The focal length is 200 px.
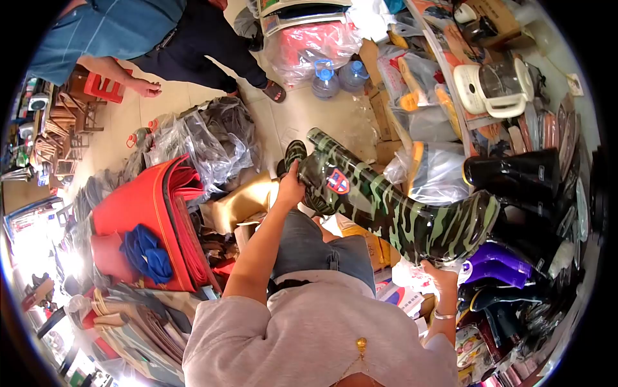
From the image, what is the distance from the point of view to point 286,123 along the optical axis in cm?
120.6

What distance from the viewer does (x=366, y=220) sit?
0.43 meters

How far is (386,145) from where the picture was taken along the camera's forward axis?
1.00 meters

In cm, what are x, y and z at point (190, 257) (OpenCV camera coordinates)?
(-38.7, 21.1, 57.6)

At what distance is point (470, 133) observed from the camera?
43.3 cm

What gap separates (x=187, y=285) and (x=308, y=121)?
1.10m

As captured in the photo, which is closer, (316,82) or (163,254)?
(163,254)

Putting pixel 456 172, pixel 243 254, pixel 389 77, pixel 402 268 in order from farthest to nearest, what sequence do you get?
pixel 389 77 > pixel 456 172 > pixel 402 268 > pixel 243 254

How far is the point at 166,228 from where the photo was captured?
52.6cm

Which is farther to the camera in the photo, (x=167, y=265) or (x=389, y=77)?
(x=389, y=77)

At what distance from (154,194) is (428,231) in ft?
2.44

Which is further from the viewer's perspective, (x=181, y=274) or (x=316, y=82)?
(x=316, y=82)

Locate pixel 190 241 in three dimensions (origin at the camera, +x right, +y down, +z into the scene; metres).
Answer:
(-0.396, 0.163, 0.603)

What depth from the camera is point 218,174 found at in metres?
0.86

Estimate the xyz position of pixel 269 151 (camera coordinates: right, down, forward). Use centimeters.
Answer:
(-21.5, -28.3, 123.8)

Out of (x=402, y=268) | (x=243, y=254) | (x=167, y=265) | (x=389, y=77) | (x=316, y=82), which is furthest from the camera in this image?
(x=316, y=82)

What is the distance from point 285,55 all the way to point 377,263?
1.12 metres

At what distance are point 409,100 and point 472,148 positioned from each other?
0.34 metres

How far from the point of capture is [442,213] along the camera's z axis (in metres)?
0.27

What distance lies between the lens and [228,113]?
89.9 centimetres

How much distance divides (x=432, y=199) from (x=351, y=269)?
44.8cm

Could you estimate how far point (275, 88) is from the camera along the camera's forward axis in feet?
3.62

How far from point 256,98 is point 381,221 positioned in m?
1.10
